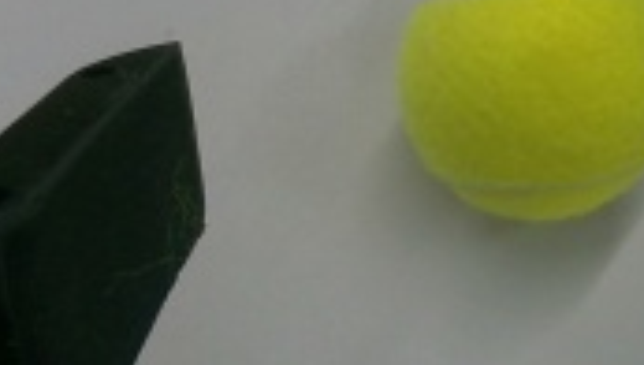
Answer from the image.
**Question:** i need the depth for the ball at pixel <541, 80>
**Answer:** 159 millimeters.

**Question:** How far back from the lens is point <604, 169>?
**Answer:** 167 millimeters.

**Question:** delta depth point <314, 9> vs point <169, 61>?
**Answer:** 138 millimeters.

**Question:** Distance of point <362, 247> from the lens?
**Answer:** 205 millimeters.

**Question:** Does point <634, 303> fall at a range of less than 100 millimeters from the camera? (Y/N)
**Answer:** N.

